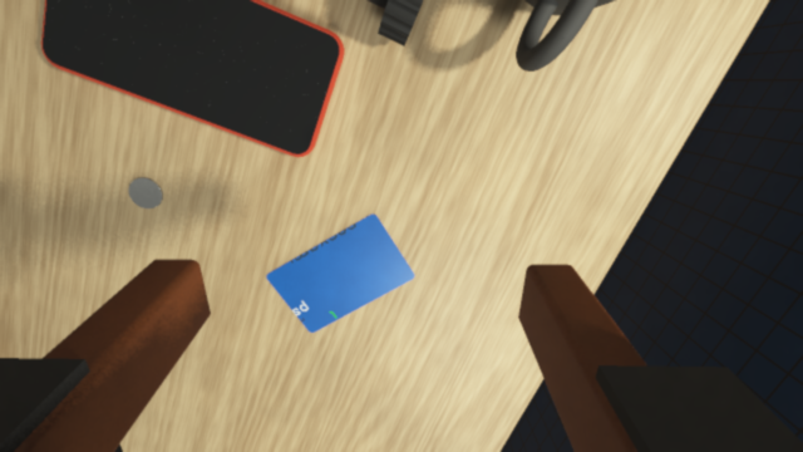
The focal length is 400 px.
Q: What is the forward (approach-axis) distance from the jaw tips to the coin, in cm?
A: 13.4cm.
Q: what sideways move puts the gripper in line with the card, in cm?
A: 3.0cm left.
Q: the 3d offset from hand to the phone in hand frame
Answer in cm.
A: 9.5cm left, 5.5cm up, 13.6cm forward.
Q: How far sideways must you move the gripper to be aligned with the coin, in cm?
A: 14.5cm left.
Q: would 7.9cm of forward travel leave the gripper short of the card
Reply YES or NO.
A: YES.
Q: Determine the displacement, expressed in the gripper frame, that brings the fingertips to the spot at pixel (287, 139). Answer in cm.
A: 5.5cm left, 1.3cm up, 13.4cm forward.
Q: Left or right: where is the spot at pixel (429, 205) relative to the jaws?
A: Right.
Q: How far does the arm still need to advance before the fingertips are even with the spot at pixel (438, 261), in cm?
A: 13.9cm.
